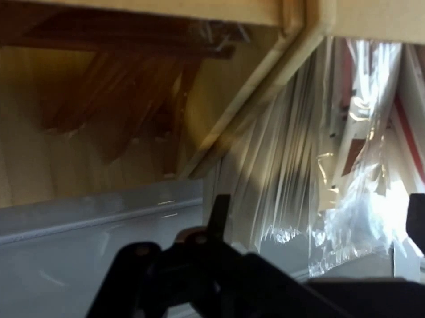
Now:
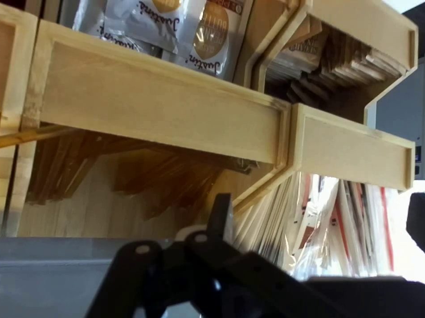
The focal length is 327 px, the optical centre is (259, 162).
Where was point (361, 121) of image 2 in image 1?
out of view
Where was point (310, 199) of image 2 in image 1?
[354, 92]
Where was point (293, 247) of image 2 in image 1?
[332, 175]
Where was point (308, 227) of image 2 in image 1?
[355, 141]
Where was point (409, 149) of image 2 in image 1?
out of view
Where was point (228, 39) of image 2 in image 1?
out of view
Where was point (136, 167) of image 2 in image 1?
[65, 88]
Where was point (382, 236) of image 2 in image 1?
out of view
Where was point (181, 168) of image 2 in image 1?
[124, 75]
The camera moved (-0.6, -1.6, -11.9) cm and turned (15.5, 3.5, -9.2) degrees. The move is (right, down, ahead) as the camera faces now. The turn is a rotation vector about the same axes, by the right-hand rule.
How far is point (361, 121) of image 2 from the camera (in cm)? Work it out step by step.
Same point in image 1: out of view, so can't triangulate
Depth by eye ≈ 38.6 cm
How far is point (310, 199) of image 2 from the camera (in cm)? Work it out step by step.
Same point in image 1: (354, 92)
Lens distortion: small
Corrected for the turn = (354, 92) rotated by (-15.5, -3.5, 9.2) degrees = (334, 196)
Disparity in x = 334 − 310 = 24 px
Pixels from centre = 334 − 259 = 75 px
Depth = (focal length × move right − pixels from centre × move ahead) / disparity = (327 × (-0.6) − 75 × (-11.9)) / 24 = (-196.2 − (-892.5)) / 24 = 696.3 / 24 = 29.0 cm
